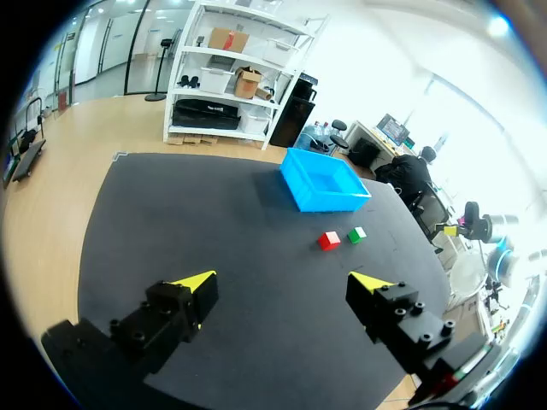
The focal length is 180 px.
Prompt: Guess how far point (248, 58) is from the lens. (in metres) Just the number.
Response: 1.143

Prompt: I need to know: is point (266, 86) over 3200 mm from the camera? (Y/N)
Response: N

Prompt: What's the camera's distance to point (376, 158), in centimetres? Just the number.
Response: 284.0

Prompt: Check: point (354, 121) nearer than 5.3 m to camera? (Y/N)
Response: Y

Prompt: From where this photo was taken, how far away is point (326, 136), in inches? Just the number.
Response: 90.6

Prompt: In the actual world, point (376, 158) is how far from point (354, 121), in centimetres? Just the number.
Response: 81.9

